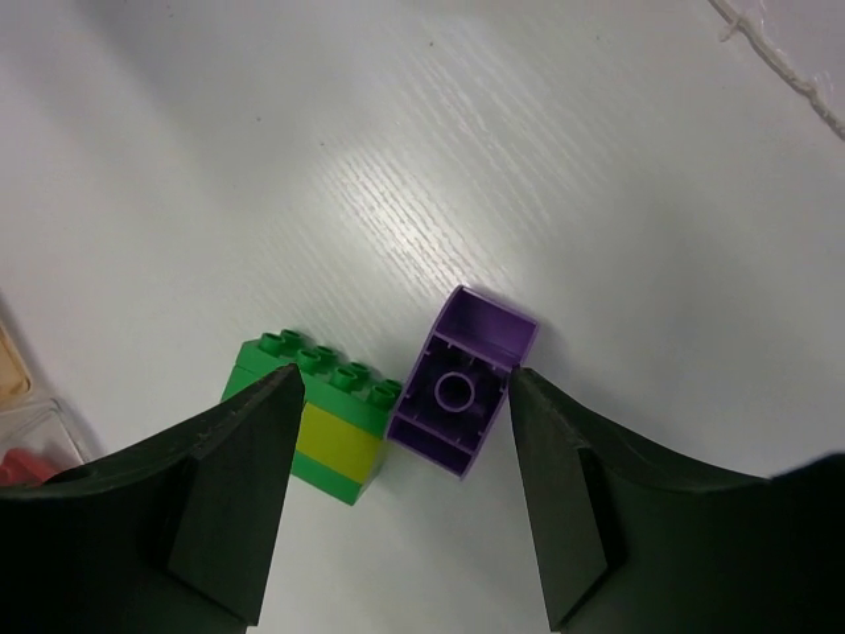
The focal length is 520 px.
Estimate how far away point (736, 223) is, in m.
0.186
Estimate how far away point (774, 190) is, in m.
0.183
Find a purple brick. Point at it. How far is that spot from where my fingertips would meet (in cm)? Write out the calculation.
Where the fingertips would meet: pixel (404, 382), depth ≈ 14.9 cm
Purple brick: pixel (479, 340), depth ≈ 20.2 cm
Ahead = object depth - fingertip depth = 20.2 - 14.9 = 5.3 cm
Right of the fingertips ≈ 2.7 cm
Down from the fingertips ≈ -1.0 cm
Straight-line distance = sqrt(ahead^2 + right^2 + down^2) = sqrt(5.3^2 + 2.7^2 + (-1.0)^2) = 6.0 cm
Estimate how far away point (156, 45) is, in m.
0.227
